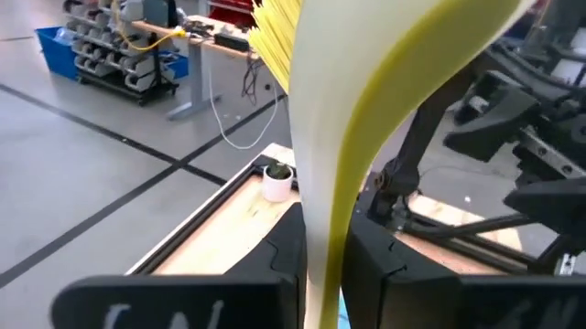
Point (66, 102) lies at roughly 2.75 meters from the camera.
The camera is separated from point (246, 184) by 0.82 meters.
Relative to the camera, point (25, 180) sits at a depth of 1.87 meters.
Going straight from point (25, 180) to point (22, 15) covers 3.37 meters.
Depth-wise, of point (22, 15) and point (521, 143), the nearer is point (521, 143).
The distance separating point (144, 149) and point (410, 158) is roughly 2.23 meters.
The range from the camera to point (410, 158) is 0.65 meters.
